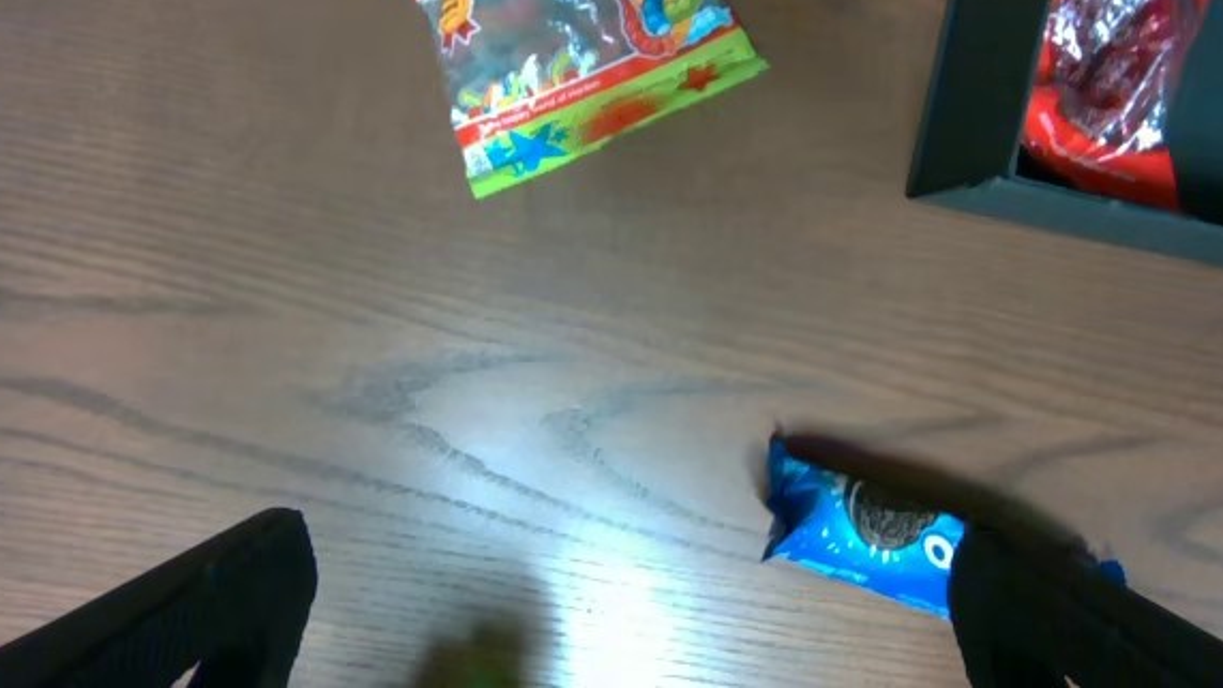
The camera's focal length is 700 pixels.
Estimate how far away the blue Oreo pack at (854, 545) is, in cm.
30.7
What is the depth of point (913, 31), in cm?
32.9
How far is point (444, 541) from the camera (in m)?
0.34
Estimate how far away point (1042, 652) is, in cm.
7.4
